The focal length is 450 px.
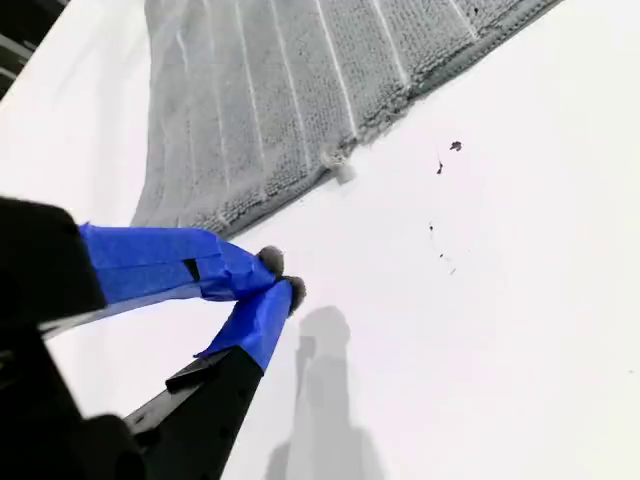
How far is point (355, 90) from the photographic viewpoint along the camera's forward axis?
0.18m

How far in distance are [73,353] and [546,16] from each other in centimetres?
30.5

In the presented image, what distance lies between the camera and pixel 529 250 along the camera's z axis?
122 millimetres

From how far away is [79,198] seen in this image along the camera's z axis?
37.3cm

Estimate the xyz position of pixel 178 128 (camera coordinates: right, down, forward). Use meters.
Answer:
(-0.091, -0.070, 0.285)

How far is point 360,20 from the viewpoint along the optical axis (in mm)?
192

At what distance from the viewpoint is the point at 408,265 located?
0.14 m

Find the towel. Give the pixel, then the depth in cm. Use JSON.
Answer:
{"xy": [260, 100], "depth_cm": 22.8}

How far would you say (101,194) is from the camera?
0.34 metres

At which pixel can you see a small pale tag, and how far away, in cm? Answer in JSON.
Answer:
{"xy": [335, 158], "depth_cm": 17.7}

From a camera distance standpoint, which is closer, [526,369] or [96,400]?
[526,369]

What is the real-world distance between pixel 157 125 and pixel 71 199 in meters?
0.13

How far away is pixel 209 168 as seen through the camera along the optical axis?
0.803 ft

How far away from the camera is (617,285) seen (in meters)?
0.11

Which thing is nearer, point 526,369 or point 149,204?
point 526,369

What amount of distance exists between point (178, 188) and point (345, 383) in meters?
0.17

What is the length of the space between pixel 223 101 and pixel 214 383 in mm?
200

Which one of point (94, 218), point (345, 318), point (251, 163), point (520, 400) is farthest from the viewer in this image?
point (94, 218)

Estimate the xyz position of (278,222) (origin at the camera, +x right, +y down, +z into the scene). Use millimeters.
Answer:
(-19, -7, 195)
